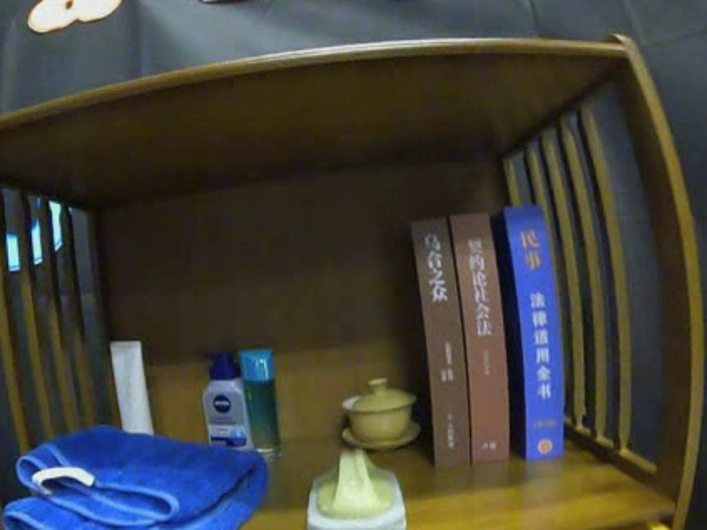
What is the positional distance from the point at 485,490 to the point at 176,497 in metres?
0.258

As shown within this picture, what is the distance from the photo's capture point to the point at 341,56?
345 millimetres

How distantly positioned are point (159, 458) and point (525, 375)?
0.341 metres

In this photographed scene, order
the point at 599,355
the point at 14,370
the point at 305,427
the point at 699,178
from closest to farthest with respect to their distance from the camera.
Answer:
the point at 14,370 → the point at 599,355 → the point at 305,427 → the point at 699,178

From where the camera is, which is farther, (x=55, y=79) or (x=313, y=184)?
(x=55, y=79)

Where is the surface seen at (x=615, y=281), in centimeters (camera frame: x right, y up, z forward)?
(22.6, -0.9, 43.3)

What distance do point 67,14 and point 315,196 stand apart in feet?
3.170

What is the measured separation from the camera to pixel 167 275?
0.662 metres

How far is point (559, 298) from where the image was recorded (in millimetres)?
532

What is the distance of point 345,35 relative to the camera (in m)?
1.130

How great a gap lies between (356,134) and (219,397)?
1.208 ft

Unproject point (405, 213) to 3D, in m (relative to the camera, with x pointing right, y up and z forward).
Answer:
(0.066, 0.074, 0.679)

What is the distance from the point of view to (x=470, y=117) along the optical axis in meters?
0.498

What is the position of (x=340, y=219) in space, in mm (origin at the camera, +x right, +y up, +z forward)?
(-15, 64, 675)

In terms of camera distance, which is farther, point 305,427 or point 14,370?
point 305,427

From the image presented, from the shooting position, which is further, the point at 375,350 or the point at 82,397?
the point at 375,350

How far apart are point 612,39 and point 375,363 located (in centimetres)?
48.9

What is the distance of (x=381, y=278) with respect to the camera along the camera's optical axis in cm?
66.9

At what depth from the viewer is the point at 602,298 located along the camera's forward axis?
18.56 inches

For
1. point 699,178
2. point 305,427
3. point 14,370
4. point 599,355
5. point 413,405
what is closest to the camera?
point 14,370

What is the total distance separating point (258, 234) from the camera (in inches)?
26.38

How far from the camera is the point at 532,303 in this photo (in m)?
0.493

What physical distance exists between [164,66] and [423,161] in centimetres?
72.8
